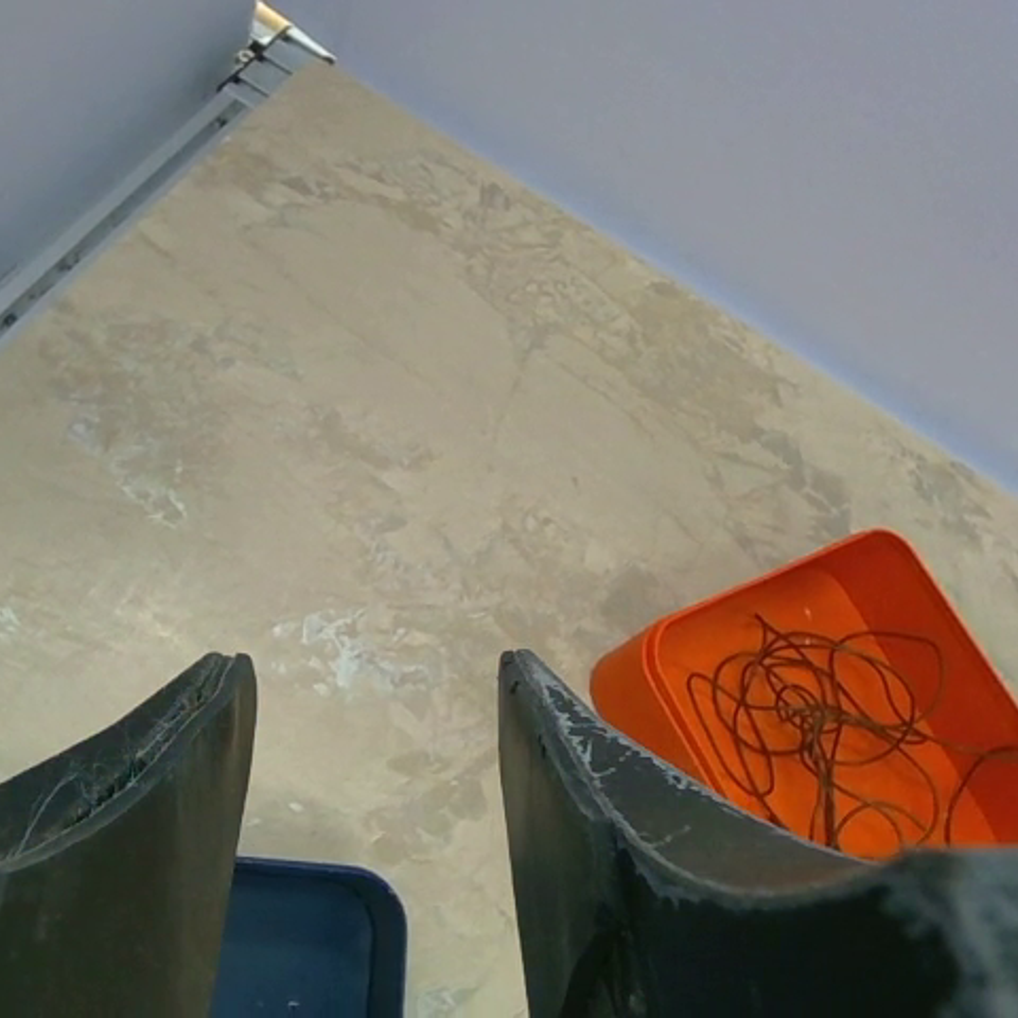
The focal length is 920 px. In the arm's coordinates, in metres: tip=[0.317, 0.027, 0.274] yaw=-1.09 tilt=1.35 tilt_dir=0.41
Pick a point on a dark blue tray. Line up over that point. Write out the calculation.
Dark blue tray: pixel (317, 921)
Where the gripper would land: (210, 879)
Gap right in the image ≈ 0.044 m
Gap up in the image ≈ -0.015 m
Image right, in the arm's axes = (cos(yaw), sin(yaw)) = (cos(-1.09), sin(-1.09)) = (0.462, -0.887)
Image up, in the arm's axes = (-sin(yaw), cos(yaw)) = (0.887, 0.462)
Move = gap right × image right + gap up × image up = 0.044 × (0.462, -0.887) + (-0.015) × (0.887, 0.462) = (0.007, -0.046) m
Target = tip + move = (0.317, 0.027) + (0.007, -0.046) = (0.324, -0.019) m
Length of the move = √(0.007² + (-0.046)²) = 0.047 m
Lined up to begin with (within 0.02 m)? 0.047 ≥ 0.02, so no
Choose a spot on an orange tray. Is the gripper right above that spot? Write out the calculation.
Orange tray: pixel (859, 588)
Where the gripper would land: (210, 879)
Gap right in the image ≈ 0.341 m
Gap up in the image ≈ 0.164 m
Image right, in the arm's axes = (cos(yaw), sin(yaw)) = (cos(-1.09), sin(-1.09)) = (0.462, -0.887)
Image up, in the arm's axes = (-sin(yaw), cos(yaw)) = (0.887, 0.462)
Move = gap right × image right + gap up × image up = 0.341 × (0.462, -0.887) + 0.164 × (0.887, 0.462) = (0.303, -0.227) m
Target = tip + move = (0.317, 0.027) + (0.303, -0.227) = (0.620, -0.200) m
Length of the move = √(0.303² + (-0.227)²) = 0.379 m
Lined up (within 0.02 m)? 0.379 ≥ 0.02, so no
